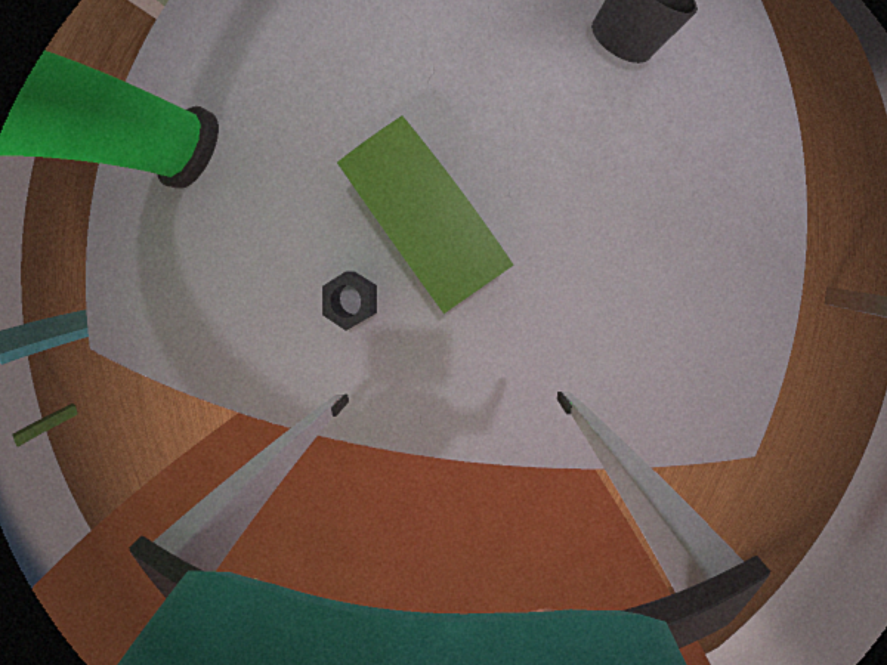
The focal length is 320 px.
Along the gripper's forward direction, how far do the fingertips have left to the surface at [427, 166]? In cm, please.
=> 6.3
What distance is the nut from the camera at? In cm, please.
=> 22.9
Sideways adjustment for the mug? In cm, please.
=> 14.9 right
In the hand cam, gripper up or down to aim squarely at the block?
=> up
Check whether the surface at [550, 16] sits less than 20 centimeters away from the jaw tips.
=> No.
Which way is the block, left or right of the gripper jaws?
=> left
Still short of the block after the jaws advance 4 centimeters straight ahead?
=> Yes.
By how much, and which way, is the surface at [767, 321] off to the side of the gripper? In cm, please.
=> 35.6 right
